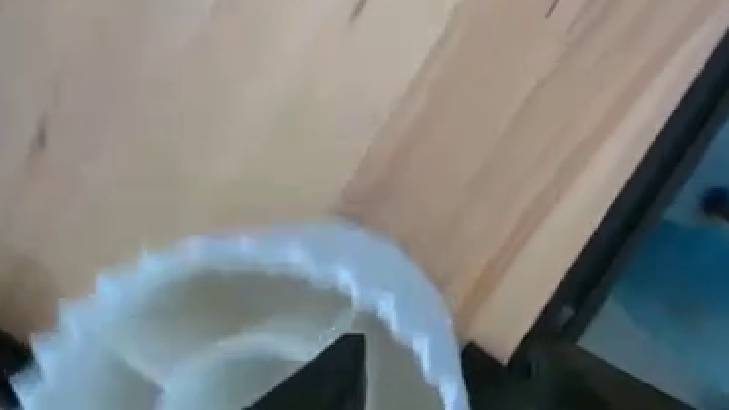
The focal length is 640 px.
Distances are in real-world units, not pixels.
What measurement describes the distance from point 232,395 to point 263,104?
146 mm

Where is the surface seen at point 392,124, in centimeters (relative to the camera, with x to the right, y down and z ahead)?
(1.2, -3.3, 27.1)

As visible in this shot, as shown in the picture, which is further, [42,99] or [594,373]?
[42,99]

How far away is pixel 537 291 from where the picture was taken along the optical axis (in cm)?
26.8

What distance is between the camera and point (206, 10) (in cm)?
27.5

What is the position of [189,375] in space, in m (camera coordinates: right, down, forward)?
(-0.045, 0.044, 0.160)

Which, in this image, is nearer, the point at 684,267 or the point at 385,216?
the point at 385,216

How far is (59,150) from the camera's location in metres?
0.28

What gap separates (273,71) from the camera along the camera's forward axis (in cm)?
27.4

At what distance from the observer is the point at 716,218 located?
3.377 ft

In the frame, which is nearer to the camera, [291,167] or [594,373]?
[594,373]

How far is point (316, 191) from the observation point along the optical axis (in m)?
0.27

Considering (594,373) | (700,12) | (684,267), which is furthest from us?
(684,267)

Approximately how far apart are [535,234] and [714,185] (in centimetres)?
90.9

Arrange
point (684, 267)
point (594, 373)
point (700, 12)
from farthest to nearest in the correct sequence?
point (684, 267) → point (700, 12) → point (594, 373)

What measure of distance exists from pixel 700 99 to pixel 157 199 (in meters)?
0.23

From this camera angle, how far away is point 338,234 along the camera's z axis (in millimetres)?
259

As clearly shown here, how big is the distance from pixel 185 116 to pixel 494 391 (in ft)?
0.58

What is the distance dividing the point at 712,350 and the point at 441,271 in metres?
0.40

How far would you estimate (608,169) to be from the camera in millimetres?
266

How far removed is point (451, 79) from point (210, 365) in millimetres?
162

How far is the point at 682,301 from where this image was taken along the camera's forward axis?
592 mm

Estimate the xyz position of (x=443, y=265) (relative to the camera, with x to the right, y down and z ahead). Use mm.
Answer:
(34, 26, 271)
